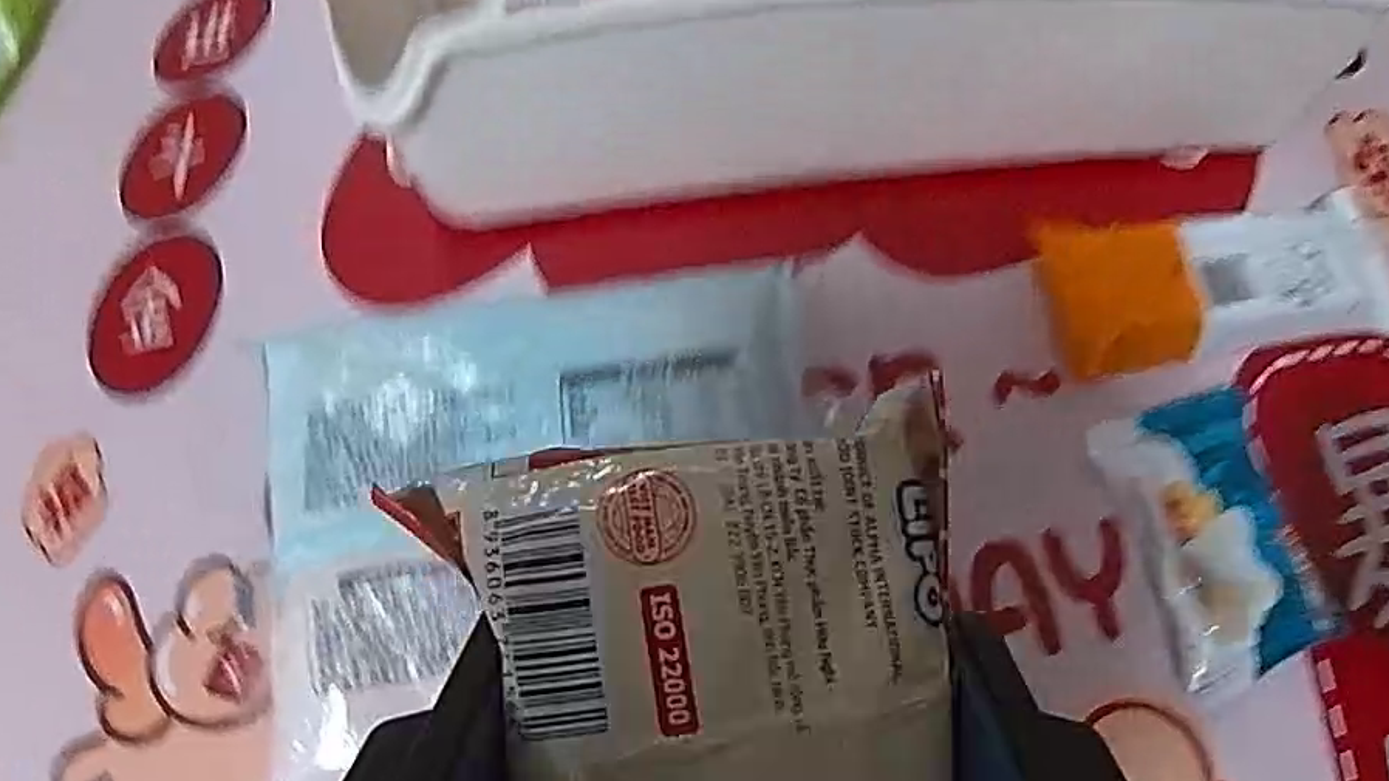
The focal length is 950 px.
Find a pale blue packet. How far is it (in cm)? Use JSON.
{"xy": [512, 399], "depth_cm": 22.5}
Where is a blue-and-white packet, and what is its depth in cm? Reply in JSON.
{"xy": [1210, 543], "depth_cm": 20.9}
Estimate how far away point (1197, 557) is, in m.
0.209
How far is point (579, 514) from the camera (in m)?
0.105
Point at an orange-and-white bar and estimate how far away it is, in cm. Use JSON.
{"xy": [1194, 277], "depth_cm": 24.2}
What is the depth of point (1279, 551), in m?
0.203
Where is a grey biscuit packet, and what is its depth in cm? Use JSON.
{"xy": [729, 636], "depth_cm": 10.1}
